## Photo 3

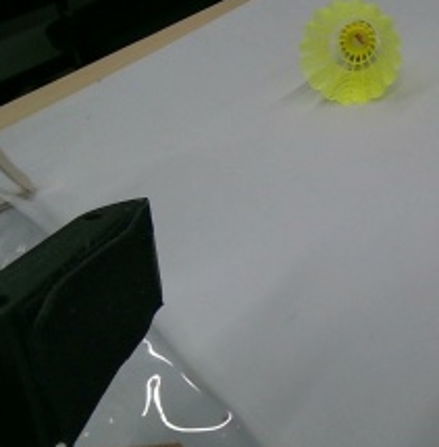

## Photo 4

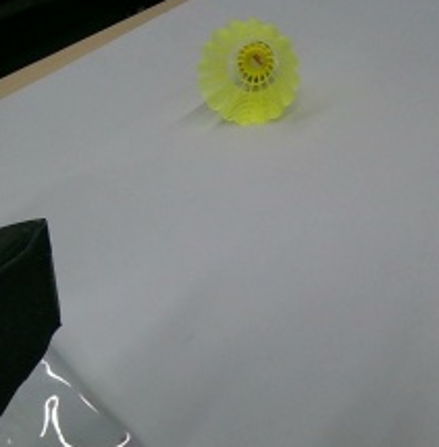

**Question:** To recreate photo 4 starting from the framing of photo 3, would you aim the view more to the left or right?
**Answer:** Right.

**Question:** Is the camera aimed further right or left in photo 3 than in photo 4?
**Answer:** Left.

